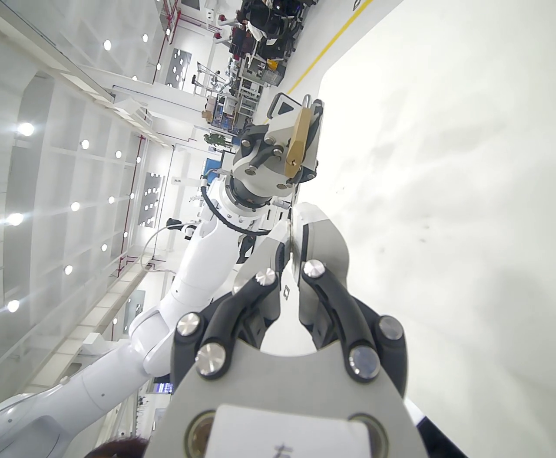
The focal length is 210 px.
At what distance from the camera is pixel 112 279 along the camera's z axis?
5.15 m

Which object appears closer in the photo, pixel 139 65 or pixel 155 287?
pixel 139 65

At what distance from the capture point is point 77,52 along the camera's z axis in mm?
2894

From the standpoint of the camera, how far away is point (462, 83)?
0.23 m

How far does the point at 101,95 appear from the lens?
341.0 centimetres

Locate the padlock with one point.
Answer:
(299, 140)

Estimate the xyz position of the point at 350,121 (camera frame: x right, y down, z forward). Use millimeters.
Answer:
(144, -204, 437)

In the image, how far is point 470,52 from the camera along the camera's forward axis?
0.23 meters

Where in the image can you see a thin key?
(292, 245)

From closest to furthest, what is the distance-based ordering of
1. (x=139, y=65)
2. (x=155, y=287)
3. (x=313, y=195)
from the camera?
(x=313, y=195) → (x=139, y=65) → (x=155, y=287)

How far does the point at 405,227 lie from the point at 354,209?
114 millimetres

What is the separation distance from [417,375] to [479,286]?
0.13m

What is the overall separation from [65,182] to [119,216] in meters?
2.13

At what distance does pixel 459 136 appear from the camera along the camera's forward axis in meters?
0.23

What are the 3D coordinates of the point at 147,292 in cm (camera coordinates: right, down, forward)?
(-371.2, 205.4, 550.2)

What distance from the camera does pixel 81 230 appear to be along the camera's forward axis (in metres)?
3.99

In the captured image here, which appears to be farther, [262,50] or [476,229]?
[262,50]

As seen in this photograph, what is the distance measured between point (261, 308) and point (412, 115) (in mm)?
341

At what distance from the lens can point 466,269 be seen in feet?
0.66
